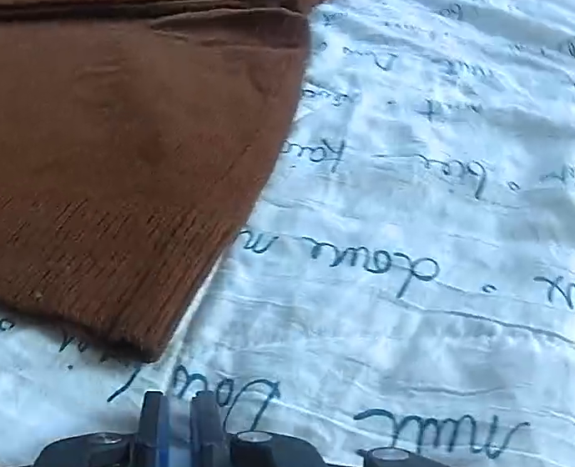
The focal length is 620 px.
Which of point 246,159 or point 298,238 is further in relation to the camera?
point 246,159

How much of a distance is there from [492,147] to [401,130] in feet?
0.148

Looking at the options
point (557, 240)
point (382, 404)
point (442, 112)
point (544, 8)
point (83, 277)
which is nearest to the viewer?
point (382, 404)

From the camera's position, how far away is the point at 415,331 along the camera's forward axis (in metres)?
0.194

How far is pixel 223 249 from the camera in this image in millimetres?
220

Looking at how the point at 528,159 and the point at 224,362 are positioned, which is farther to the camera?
the point at 528,159

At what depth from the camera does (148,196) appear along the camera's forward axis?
0.772 ft

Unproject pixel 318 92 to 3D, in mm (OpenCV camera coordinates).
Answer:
(18, -78, 340)

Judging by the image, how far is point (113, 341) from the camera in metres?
0.185

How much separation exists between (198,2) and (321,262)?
0.296 metres

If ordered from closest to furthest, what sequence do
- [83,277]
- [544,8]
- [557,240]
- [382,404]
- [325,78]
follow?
1. [382,404]
2. [83,277]
3. [557,240]
4. [325,78]
5. [544,8]

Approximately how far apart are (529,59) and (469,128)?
130mm

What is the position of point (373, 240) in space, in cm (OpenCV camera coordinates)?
(3.2, 0.2, 23.1)

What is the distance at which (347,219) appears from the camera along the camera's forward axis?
0.791 feet

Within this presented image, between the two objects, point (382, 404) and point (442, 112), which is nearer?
point (382, 404)

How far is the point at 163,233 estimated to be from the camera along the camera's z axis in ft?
0.717

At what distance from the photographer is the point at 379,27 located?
1.386 ft

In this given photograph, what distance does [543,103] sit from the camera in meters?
0.331

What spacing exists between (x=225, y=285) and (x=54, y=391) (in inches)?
2.69

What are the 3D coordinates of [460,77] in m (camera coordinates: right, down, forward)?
(0.106, -0.094, 0.361)

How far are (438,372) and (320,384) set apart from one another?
3.6 cm

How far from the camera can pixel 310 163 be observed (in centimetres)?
27.5
